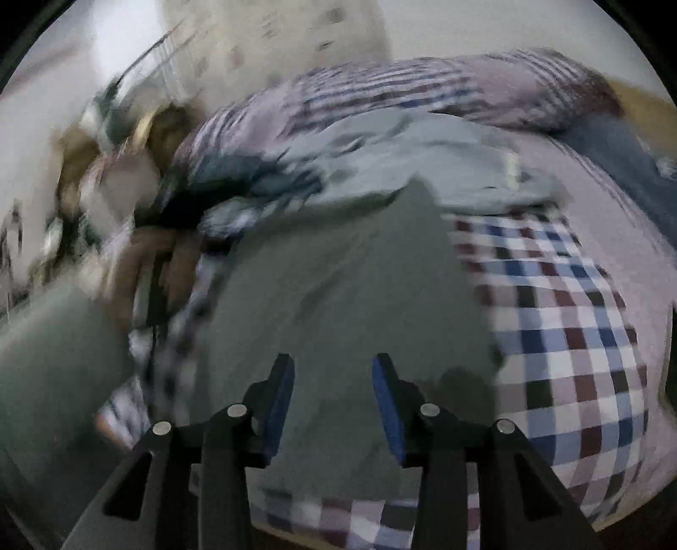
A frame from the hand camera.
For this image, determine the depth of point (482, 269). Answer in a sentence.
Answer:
Point (482, 269) sits 23.2cm from the camera.
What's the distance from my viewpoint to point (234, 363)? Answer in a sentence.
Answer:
Point (234, 363) has a depth from the camera of 21.1cm.
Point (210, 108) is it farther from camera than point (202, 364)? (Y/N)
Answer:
Y.
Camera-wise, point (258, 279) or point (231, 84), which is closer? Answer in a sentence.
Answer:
When point (258, 279) and point (231, 84) are compared by distance to the camera, the closer is point (258, 279).
